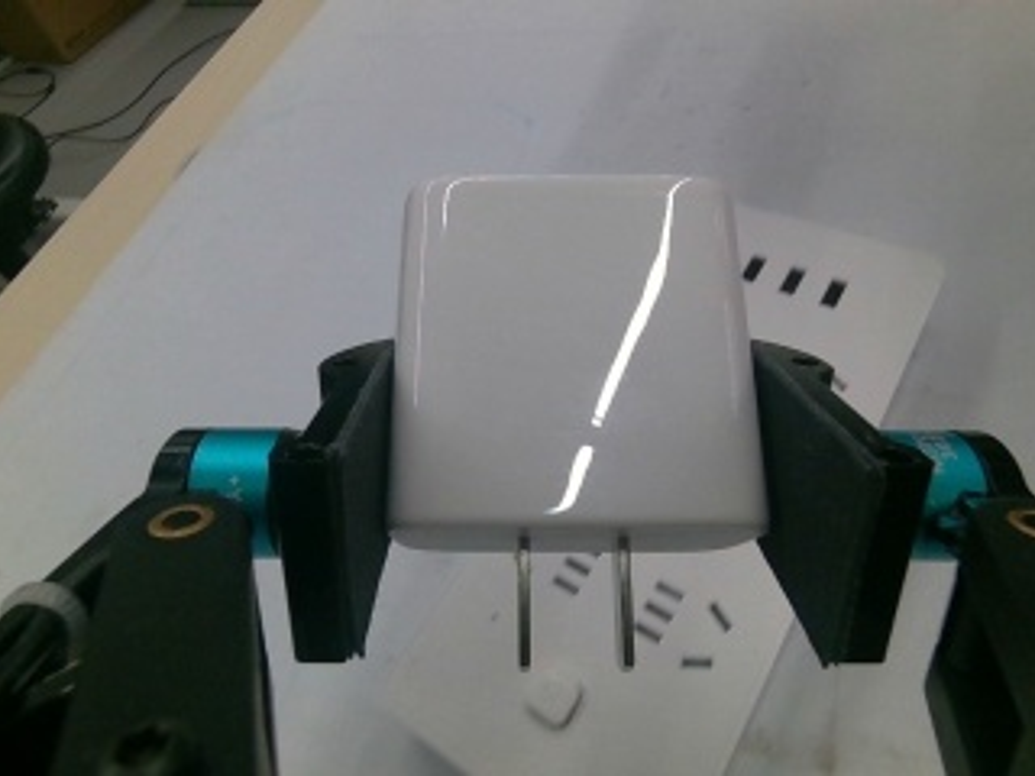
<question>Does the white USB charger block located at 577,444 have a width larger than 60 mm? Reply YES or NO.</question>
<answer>NO</answer>
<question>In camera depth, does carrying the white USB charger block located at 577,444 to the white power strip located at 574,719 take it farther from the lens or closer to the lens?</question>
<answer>farther</answer>
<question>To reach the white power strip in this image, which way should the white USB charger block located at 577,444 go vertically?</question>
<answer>down</answer>
